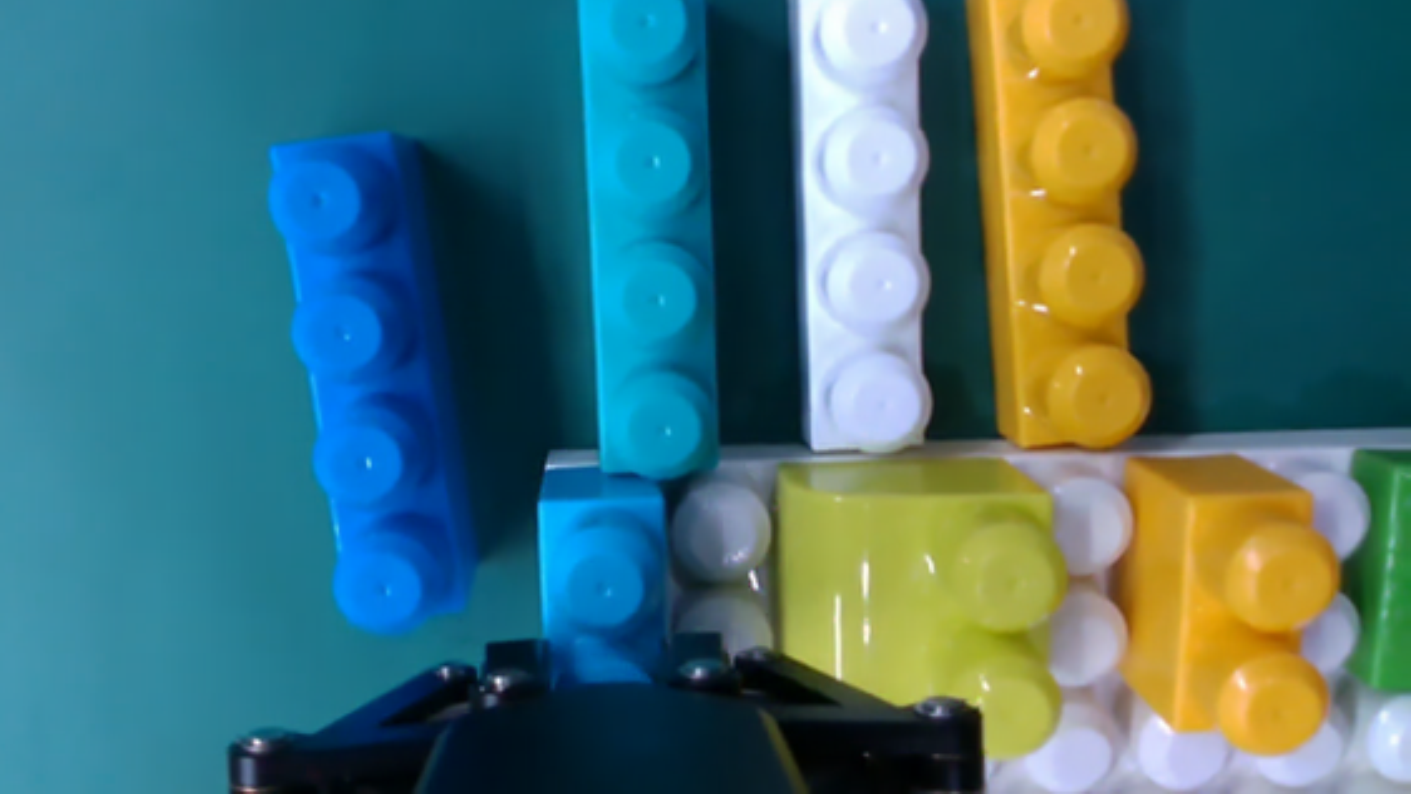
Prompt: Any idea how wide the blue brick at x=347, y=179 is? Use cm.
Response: Roughly 3.6 centimetres.

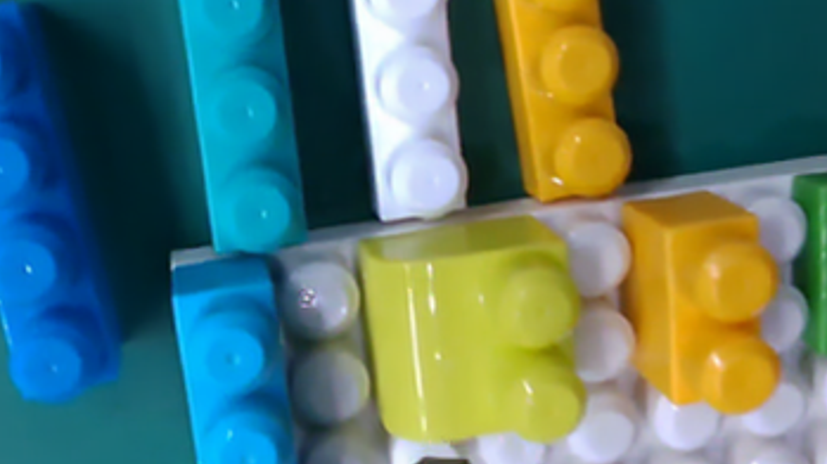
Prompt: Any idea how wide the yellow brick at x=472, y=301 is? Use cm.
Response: Roughly 6.8 centimetres.

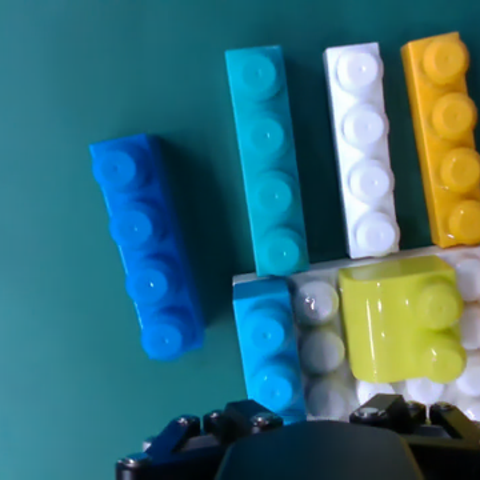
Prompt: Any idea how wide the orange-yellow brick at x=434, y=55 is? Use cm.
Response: Roughly 3.2 centimetres.

